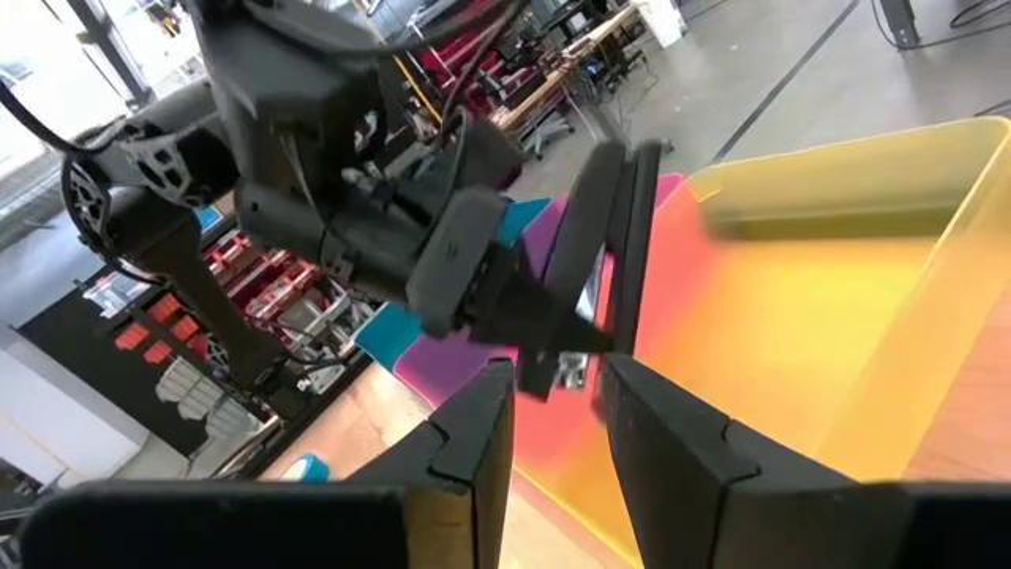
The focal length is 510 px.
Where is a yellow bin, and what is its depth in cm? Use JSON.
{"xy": [819, 334], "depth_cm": 28.0}
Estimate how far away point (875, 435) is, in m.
0.197
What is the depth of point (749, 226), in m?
0.371
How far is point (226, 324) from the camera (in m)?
0.599
